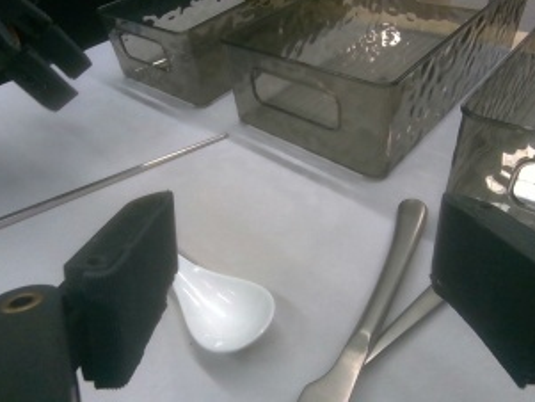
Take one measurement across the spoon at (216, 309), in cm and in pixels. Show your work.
Real span: about 4.2 cm
Edges: (203, 346), (229, 276)
Span in pixels = sqrt((229 - 203)^2 + (346 - 276)^2) = 75 px
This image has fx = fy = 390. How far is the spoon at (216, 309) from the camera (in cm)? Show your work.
Depth = focal length * real span / span in pixels = 390 * 4.2 / 75 = 21.8 cm
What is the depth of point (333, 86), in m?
0.25
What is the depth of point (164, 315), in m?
0.22
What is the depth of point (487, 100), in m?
0.23
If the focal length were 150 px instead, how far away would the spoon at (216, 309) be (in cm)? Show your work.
Depth = focal length * real span / span in pixels = 150 * 4.2 / 75 = 8.4 cm
